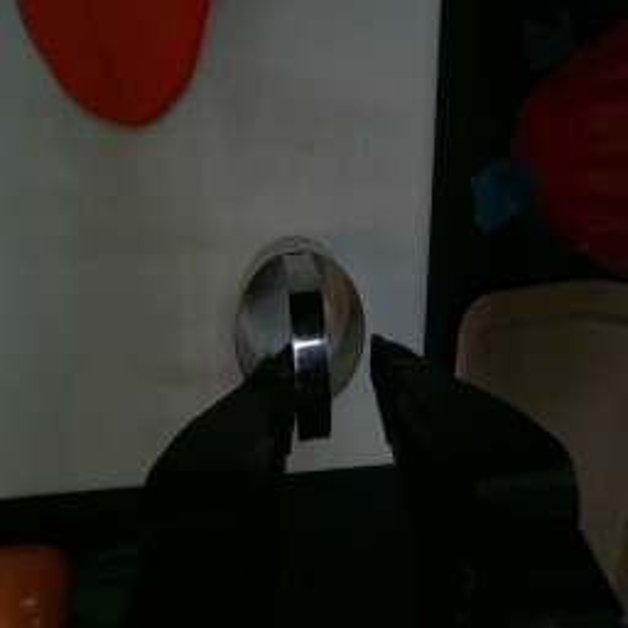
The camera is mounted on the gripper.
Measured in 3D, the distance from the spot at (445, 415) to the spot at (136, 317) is 7 inches.
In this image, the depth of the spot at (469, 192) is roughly 8 inches.
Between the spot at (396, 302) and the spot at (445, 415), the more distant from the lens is the spot at (396, 302).
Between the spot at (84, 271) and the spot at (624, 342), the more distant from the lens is the spot at (624, 342).
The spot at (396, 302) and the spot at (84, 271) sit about 6 inches from each other.
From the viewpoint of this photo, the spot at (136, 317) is 8 inches away.
